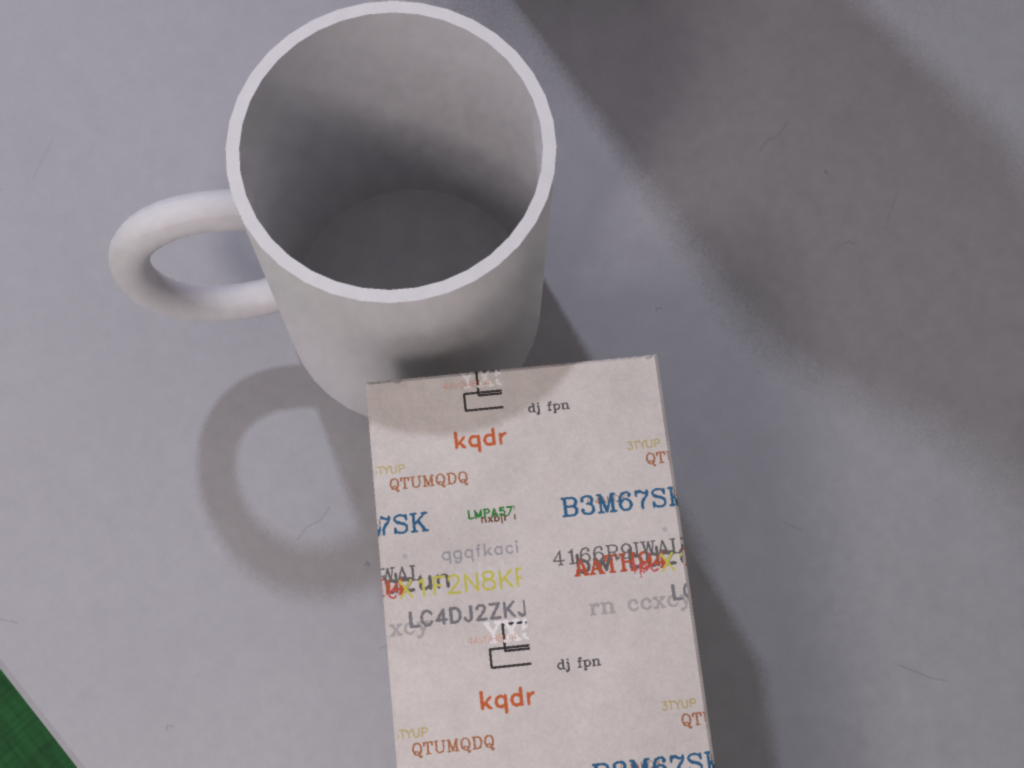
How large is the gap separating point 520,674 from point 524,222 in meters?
0.10

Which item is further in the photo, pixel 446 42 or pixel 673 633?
pixel 446 42

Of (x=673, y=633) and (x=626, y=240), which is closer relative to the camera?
(x=673, y=633)

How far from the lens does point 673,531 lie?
331 mm

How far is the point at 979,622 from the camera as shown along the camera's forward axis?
1.323 feet

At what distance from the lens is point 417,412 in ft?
1.11

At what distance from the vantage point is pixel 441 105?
1.242ft

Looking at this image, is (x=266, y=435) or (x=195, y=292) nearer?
(x=195, y=292)

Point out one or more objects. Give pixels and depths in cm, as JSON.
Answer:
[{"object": "mug", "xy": [375, 201], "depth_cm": 43.2}]

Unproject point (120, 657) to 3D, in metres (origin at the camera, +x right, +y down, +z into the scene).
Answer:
(-0.106, 0.074, 0.397)

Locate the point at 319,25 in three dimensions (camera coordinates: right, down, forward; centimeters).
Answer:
(-4.4, -8.3, 33.6)

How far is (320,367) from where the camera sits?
39.1cm

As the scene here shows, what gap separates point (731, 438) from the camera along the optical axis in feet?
1.37

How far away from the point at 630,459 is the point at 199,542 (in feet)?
0.45

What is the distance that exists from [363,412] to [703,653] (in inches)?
4.57

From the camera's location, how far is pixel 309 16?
45.3 cm

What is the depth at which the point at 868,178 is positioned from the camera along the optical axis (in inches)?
17.34

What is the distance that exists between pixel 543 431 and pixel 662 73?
0.16 meters
